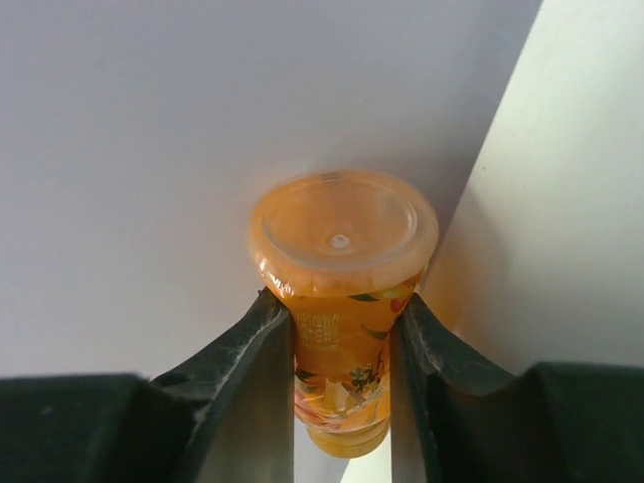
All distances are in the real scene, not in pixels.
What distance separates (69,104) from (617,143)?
5.53 inches

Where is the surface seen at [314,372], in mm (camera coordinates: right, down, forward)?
(-2, 38, 126)

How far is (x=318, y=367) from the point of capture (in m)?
0.124

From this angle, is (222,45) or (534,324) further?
(222,45)

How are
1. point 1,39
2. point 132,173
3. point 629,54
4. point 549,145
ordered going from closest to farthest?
point 629,54 < point 549,145 < point 1,39 < point 132,173

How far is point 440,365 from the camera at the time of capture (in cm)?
8.3

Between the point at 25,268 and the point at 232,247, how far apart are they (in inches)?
2.99

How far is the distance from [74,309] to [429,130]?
0.157 m

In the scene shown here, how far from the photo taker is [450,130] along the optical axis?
0.142 m

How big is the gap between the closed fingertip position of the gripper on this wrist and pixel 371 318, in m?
0.038

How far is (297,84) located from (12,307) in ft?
0.476

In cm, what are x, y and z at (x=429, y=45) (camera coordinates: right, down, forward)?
(3.2, -5.8, 12.7)

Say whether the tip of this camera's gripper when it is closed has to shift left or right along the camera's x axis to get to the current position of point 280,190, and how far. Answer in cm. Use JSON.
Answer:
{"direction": "left", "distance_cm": 2.2}

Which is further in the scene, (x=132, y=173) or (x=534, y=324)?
(x=132, y=173)

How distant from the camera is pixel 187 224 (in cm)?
16.3

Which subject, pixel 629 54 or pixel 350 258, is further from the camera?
pixel 350 258

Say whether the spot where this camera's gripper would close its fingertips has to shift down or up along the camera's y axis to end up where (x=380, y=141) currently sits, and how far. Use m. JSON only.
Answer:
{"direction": "up", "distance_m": 0.052}

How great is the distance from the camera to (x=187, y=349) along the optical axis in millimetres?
209

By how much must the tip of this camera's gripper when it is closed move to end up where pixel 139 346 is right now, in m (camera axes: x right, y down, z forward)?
(-0.091, 0.030, 0.055)

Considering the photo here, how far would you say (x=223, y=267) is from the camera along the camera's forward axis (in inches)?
6.97

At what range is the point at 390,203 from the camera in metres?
0.126

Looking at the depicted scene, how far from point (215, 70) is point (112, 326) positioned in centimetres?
12.3

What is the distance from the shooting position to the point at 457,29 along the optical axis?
12.4cm

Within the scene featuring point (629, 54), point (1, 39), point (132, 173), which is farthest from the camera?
point (132, 173)

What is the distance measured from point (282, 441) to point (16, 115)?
0.397ft

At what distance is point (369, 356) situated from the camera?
0.397 feet

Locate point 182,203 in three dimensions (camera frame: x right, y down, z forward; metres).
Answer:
(-0.048, -0.013, 0.157)
